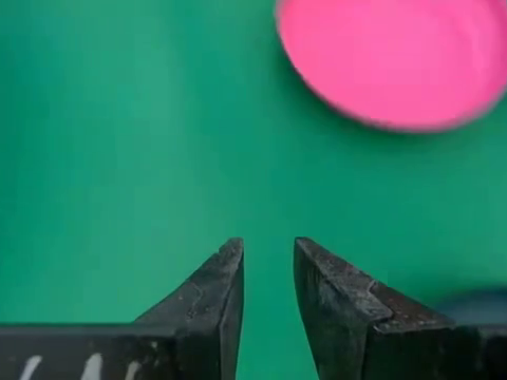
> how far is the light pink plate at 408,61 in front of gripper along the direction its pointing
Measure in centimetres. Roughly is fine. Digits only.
24
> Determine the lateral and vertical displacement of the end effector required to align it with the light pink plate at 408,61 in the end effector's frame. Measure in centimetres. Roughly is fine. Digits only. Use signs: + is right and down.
(+15, -6)
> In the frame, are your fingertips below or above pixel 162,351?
above
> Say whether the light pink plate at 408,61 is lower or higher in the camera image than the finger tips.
higher
